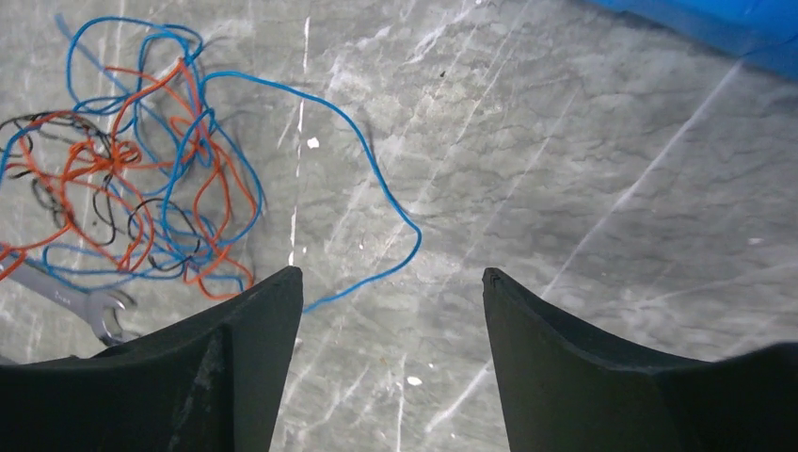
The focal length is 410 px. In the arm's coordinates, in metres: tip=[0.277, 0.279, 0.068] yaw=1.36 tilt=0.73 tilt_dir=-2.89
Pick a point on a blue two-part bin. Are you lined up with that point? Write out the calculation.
Blue two-part bin: at (749, 27)
Where the gripper would land if lowered vertically: (441, 235)
Error right in the image ≈ 0.113 m
Error up in the image ≈ 0.088 m
Image right, in the arm's axes = (cos(yaw), sin(yaw)) = (cos(1.36), sin(1.36)) = (0.209, 0.978)
Image up, in the arm's axes = (-sin(yaw), cos(yaw)) = (-0.978, 0.209)
Move = error right × image right + error up × image up = 0.113 × (0.209, 0.978) + 0.088 × (-0.978, 0.209) = (-0.062, 0.129) m
Target = tip + move = (0.277, 0.279) + (-0.062, 0.129) = (0.215, 0.408) m
Distance to move = √((-0.062)² + 0.129²) = 0.143 m
Lined up (within 0.02 m)? 0.143 ≥ 0.02, so no
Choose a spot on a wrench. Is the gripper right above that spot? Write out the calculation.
Wrench: at (92, 305)
Where the gripper would land if lowered vertically: (441, 235)
Error right in the image ≈ -0.272 m
Error up in the image ≈ -0.081 m
Image right, in the arm's axes = (cos(yaw), sin(yaw)) = (cos(1.36), sin(1.36)) = (0.209, 0.978)
Image up, in the arm's axes = (-sin(yaw), cos(yaw)) = (-0.978, 0.209)
Move = error right × image right + error up × image up = -0.272 × (0.209, 0.978) + (-0.081) × (-0.978, 0.209) = (0.022, -0.283) m
Target = tip + move = (0.277, 0.279) + (0.022, -0.283) = (0.299, -0.004) m
Distance to move = √(0.022² + (-0.283)²) = 0.284 m
Lined up (within 0.02 m)? 0.284 ≥ 0.02, so no
